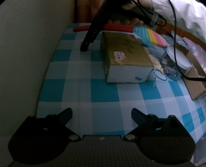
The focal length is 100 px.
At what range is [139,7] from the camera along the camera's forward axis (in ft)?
0.427

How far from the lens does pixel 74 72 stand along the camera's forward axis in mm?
208

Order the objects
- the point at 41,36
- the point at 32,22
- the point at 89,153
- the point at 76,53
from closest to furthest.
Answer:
the point at 89,153, the point at 32,22, the point at 41,36, the point at 76,53

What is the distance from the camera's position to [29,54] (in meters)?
0.126

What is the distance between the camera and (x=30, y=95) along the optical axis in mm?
135

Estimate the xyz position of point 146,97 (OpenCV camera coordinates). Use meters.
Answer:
(0.097, 0.024, 0.194)

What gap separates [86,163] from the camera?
35 mm

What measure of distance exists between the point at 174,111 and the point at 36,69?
0.322 m

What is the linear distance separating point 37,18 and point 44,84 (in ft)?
0.467

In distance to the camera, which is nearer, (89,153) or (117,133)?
(89,153)

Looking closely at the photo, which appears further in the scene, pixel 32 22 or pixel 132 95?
pixel 132 95

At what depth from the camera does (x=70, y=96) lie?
0.573 feet

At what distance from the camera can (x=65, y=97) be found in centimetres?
17.1

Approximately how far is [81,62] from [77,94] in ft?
0.294

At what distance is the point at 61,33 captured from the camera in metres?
0.286

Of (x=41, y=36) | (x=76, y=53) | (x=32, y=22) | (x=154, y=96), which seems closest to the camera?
(x=32, y=22)

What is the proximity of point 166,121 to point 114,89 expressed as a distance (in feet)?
0.430

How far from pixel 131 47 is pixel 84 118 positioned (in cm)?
16.8

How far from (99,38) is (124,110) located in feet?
0.840

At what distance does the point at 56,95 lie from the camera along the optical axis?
6.73 inches

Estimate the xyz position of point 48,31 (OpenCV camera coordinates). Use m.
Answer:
(-0.136, -0.139, 0.189)

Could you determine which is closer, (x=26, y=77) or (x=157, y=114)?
(x=26, y=77)

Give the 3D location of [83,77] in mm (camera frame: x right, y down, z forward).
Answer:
(-40, -18, 203)
